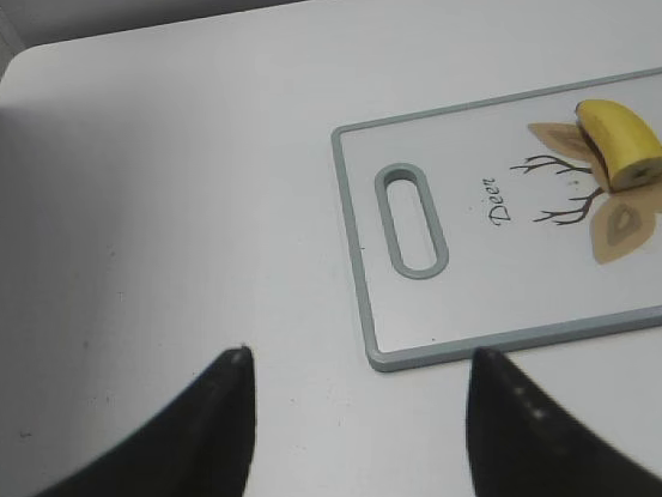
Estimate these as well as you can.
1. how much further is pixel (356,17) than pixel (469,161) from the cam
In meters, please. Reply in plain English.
Something like 0.150 m.
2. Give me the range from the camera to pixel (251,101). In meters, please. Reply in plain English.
Roughly 0.531 m.
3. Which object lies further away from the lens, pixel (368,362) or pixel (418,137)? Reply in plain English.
Pixel (418,137), by depth.
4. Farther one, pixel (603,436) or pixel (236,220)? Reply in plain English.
The more distant is pixel (236,220).
